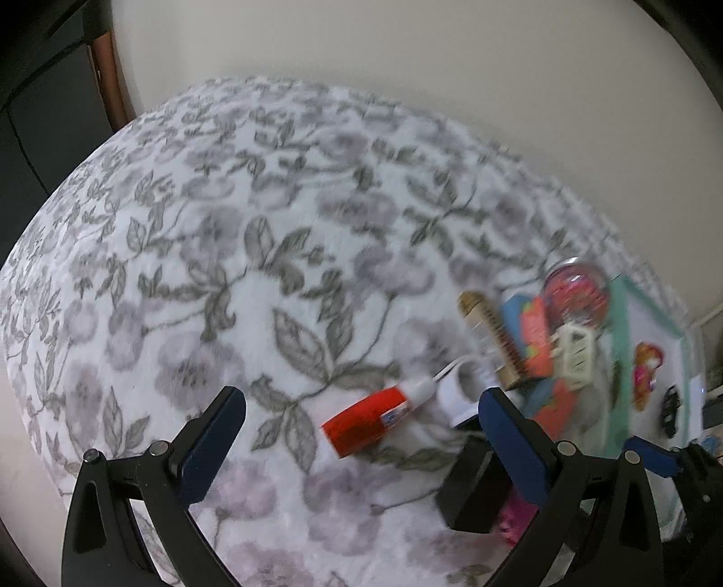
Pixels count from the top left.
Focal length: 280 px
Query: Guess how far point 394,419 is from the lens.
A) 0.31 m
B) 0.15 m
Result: B)
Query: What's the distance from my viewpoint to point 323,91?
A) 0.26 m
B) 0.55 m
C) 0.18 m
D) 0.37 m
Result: D)
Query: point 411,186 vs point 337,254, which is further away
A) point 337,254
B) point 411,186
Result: B)
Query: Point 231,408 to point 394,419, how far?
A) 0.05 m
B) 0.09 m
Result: B)
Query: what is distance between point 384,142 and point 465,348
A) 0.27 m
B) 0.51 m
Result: A)
